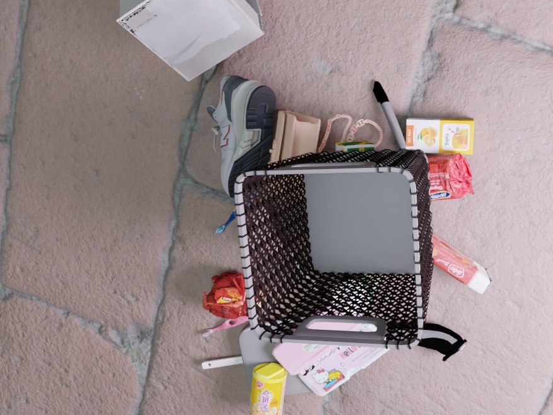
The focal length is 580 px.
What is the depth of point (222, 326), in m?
1.191
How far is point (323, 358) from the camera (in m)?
1.111
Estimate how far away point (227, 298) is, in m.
1.091
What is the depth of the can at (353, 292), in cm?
106.6
